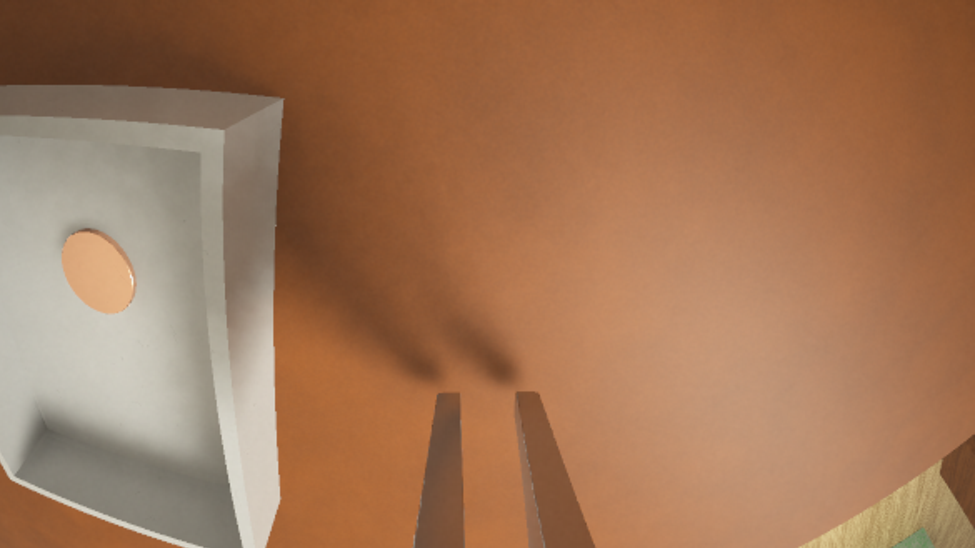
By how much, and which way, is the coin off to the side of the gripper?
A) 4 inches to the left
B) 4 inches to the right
A
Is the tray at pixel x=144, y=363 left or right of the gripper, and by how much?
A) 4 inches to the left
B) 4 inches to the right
A
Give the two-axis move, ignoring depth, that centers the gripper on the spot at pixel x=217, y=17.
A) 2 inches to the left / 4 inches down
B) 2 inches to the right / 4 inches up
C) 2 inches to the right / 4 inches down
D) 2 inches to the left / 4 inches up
D
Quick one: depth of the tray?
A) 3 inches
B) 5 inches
B
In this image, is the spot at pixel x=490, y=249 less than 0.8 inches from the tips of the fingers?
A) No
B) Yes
A
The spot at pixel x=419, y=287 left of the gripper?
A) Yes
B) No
A
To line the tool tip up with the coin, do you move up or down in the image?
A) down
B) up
B
